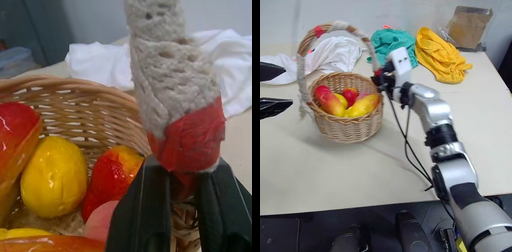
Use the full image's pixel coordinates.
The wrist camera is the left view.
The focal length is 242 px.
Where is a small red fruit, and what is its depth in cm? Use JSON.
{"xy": [108, 177], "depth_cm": 19.8}
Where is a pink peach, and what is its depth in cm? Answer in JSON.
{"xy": [100, 222], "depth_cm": 15.1}
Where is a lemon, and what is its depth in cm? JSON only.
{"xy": [54, 175], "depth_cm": 19.4}
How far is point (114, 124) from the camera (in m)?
0.20
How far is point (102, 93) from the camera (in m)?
0.18
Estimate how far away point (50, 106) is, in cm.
20.2
